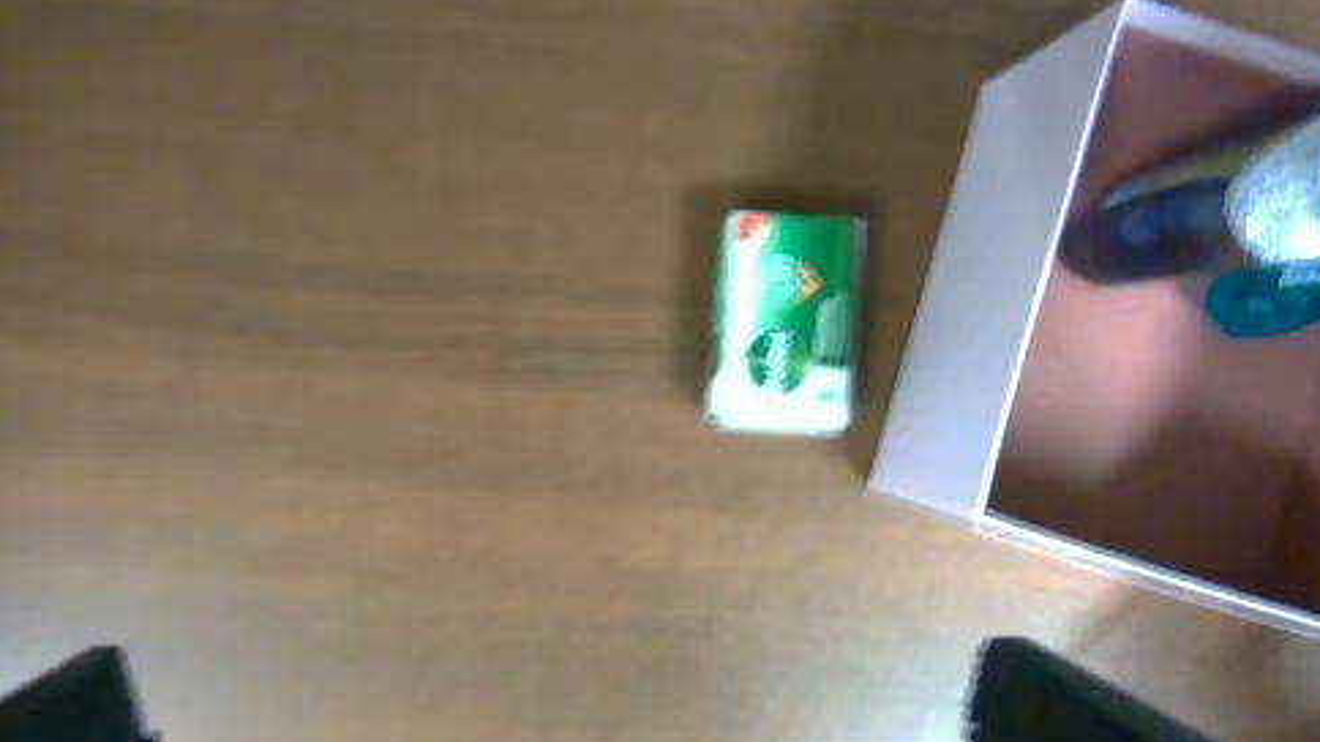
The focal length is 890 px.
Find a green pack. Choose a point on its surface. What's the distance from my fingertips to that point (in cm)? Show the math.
Where the fingertips would meet: pixel (562, 692), depth ≈ 9.5 cm
Green pack: pixel (778, 391), depth ≈ 36.3 cm
Ahead = object depth - fingertip depth = 36.3 - 9.5 = 26.8 cm
Right of the fingertips ≈ 8.6 cm
Down from the fingertips ≈ -2.8 cm
Distance = √(ahead² + right² + down²) = √(26.8² + 8.6² + (-2.8)²) = 28.3 cm
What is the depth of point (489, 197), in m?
0.384
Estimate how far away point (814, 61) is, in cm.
39.3
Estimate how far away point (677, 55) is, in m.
0.389
